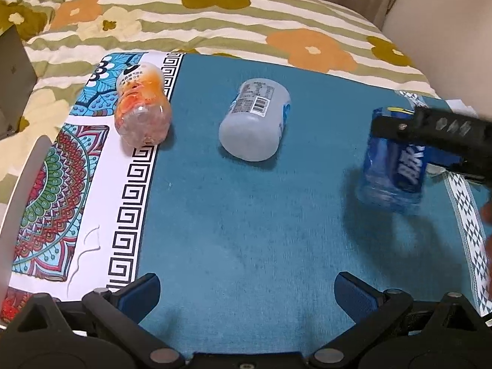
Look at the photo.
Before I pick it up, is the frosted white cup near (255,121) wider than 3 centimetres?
yes

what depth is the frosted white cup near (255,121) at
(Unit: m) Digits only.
0.244

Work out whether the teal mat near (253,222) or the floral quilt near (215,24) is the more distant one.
floral quilt

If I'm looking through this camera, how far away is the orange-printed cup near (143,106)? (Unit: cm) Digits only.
23.3

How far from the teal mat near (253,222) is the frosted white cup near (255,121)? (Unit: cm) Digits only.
9.4

